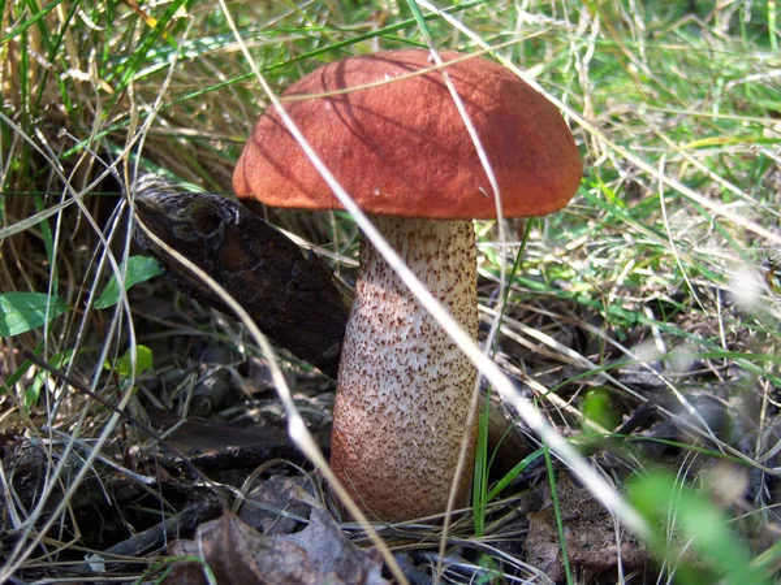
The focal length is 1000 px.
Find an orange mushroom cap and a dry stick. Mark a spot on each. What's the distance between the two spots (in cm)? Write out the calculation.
Orange mushroom cap: at (413, 141), depth ~ 25.7 cm
Dry stick: at (119, 412), depth ~ 27.2 cm
Offset across the image ~ 10.8 cm
Depth offset = 27.2 - 25.7 = 1.5 cm
Straight-line distance = sqrt(offset across the image**2 + depth offset**2) = sqrt(10.8**2 + 1.5**2) = 10.9 cm
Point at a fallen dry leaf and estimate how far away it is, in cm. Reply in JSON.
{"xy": [578, 534], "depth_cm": 29.5}
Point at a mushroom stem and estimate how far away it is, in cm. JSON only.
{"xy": [406, 375], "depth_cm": 30.5}
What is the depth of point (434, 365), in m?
0.305
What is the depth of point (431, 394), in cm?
30.7
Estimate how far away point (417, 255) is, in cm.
29.5
